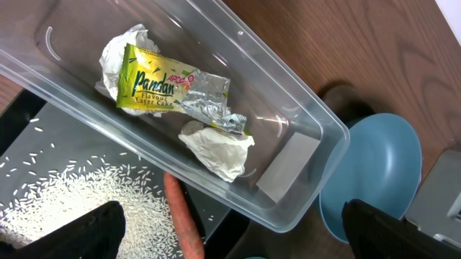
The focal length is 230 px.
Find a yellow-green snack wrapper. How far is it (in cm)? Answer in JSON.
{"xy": [155, 79], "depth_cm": 22.3}
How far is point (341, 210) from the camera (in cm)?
39.2
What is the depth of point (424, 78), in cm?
41.9
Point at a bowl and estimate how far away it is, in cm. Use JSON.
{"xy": [375, 177], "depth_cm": 40.5}
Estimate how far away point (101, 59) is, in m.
0.224
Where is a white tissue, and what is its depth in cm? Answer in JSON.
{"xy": [218, 147], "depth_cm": 26.2}
